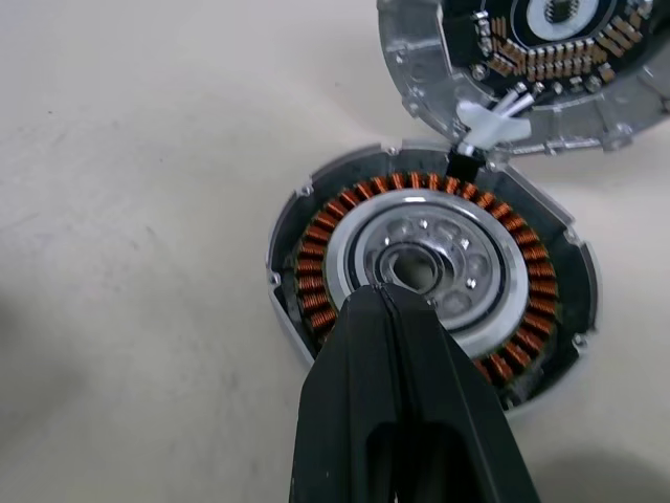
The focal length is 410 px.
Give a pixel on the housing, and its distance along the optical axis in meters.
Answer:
(431,280), 0.119 meters

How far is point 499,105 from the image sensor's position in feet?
0.436

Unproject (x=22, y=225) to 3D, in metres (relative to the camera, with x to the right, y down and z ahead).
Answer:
(-0.128, -0.012, 0.165)

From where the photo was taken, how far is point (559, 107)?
13.1 cm

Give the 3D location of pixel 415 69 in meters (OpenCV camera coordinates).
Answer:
(0.026, -0.060, 0.132)

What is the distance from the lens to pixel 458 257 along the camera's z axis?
0.123 metres

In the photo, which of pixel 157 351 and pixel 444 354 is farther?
pixel 157 351

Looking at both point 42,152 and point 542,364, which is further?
point 42,152

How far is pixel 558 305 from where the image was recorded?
0.124 meters

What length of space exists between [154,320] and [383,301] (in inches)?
3.73

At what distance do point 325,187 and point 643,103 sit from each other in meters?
0.102

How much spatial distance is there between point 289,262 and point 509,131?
84 millimetres

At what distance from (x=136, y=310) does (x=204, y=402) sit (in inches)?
1.69

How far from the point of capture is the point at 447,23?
125 millimetres

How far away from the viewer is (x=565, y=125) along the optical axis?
0.437 ft

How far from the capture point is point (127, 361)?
13.3cm

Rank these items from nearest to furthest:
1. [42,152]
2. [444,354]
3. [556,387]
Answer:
[444,354] → [556,387] → [42,152]

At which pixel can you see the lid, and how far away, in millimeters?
[528, 68], 128 millimeters

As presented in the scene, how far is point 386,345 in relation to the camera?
0.068 meters
